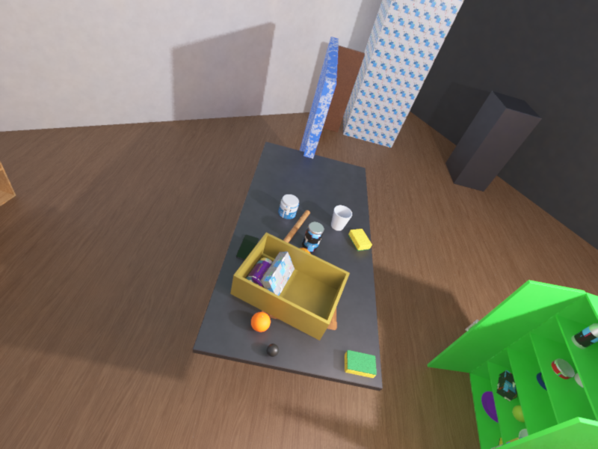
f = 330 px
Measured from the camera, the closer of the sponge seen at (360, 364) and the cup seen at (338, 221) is the sponge.
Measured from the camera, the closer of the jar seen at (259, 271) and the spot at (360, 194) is the jar seen at (259, 271).
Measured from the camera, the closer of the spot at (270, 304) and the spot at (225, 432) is the spot at (270, 304).
